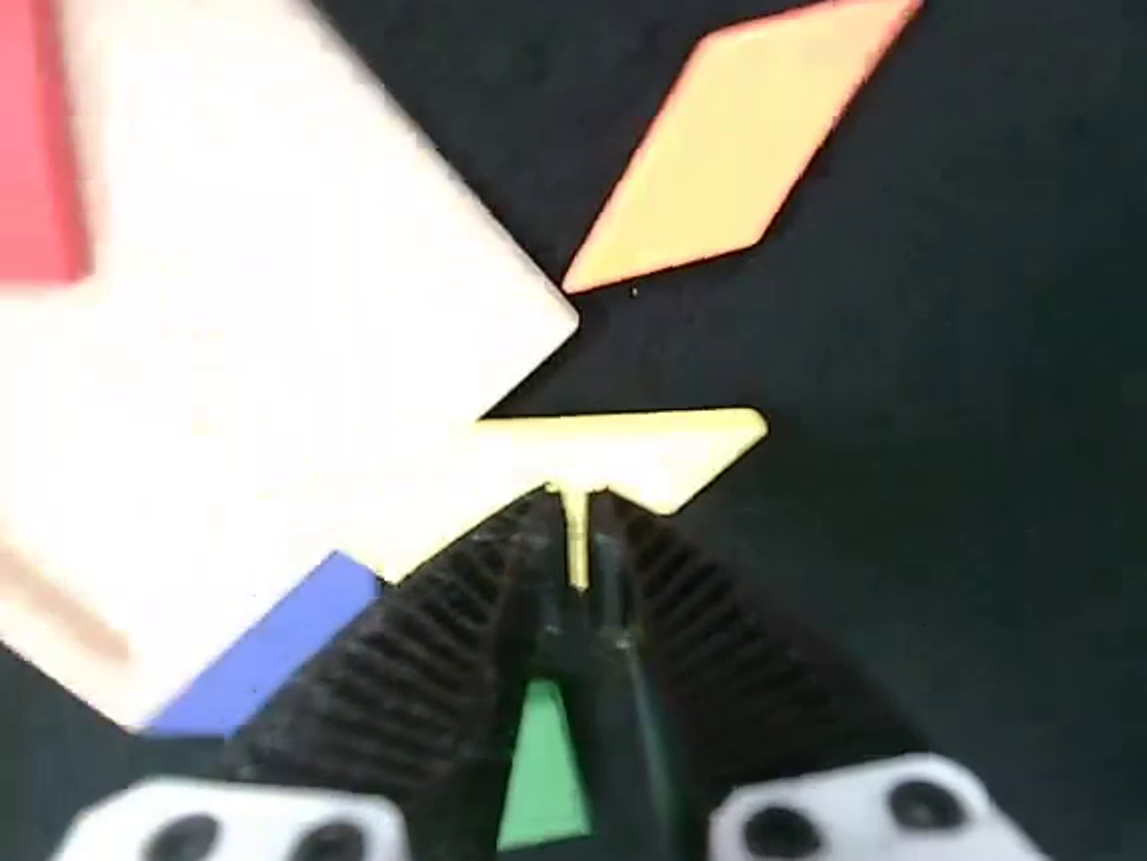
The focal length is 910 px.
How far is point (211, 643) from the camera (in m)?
0.182
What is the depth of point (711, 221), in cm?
16.5
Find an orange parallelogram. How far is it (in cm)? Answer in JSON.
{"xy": [741, 125], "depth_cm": 16.0}
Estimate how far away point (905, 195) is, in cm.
17.0
